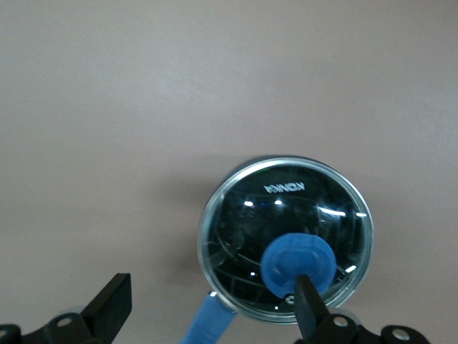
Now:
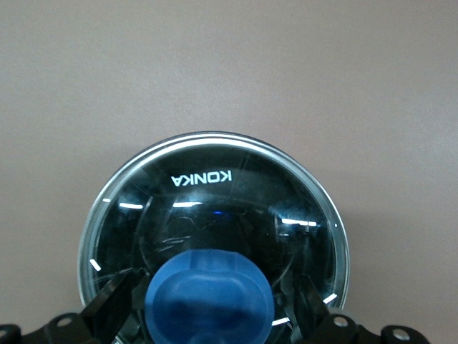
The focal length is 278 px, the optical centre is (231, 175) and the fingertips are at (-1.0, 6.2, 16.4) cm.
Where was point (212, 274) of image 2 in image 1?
[300, 248]
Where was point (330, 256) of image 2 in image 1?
[361, 235]
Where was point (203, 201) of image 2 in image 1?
[285, 202]
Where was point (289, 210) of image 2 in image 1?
[339, 208]
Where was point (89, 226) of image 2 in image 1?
[208, 214]
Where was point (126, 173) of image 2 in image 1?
[232, 182]
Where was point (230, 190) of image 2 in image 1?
[303, 195]
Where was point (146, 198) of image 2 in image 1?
[247, 199]
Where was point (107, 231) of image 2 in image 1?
[221, 219]
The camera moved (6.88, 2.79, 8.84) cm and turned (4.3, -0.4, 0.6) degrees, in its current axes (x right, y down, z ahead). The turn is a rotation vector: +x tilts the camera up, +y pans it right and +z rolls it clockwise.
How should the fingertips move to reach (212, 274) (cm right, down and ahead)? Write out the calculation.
Match in image 1: (300, 248)
Lens distortion: small
Corrected for the turn = (300, 248) rotated by (-4.3, 0.4, -0.6) degrees = (305, 270)
Shift in x = 305 - 212 = 93 px
Pixels from centre = 305 - 231 = 74 px
Depth = (focal length * move right - pixels from centre * move ahead) / shift = (278 * 6.88 - 74 * 8.84) / 93 = (1912.64 - 654.16) / 93 = 1258.48 / 93 = 13.5 cm
Right of the camera = (x - centre x) * depth / focal length = (212 - 231) * 13.5 / 278 = -0.9 cm
Down from the camera = (y - centre y) * depth / focal length = (274 - 175) * 13.5 / 278 = 4.8 cm
From the fingertips = (right, down, depth) - fingertips = (-0.9, 4.8, 13.5) - (-1.0, 6.2, 16.4) = (0.1, -1.4, -2.9) cm
Between the fingers? maybe
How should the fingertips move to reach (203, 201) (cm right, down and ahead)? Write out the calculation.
Match in image 1: (285, 202)
Lens distortion: small
Corrected for the turn = (285, 202) rotated by (-4.3, 0.4, -0.6) degrees = (288, 223)
Shift in x = 288 - 203 = 85 px
Pixels from centre = 288 - 231 = 57 px
Depth = (focal length * move right - pixels from centre * move ahead) / shift = (278 * 6.88 - 57 * 8.84) / 85 = (1912.64 - 503.88) / 85 = 1408.76 / 85 = 16.6 cm
Right of the camera = (x - centre x) * depth / focal length = (203 - 231) * 16.6 / 278 = -1.7 cm
Down from the camera = (y - centre y) * depth / focal length = (201 - 175) * 16.6 / 278 = 1.6 cm
From the fingertips = (right, down, depth) - fingertips = (-1.7, 1.6, 16.6) - (-1.0, 6.2, 16.4) = (-0.7, -4.6, 0.2) cm
Between the fingers? no
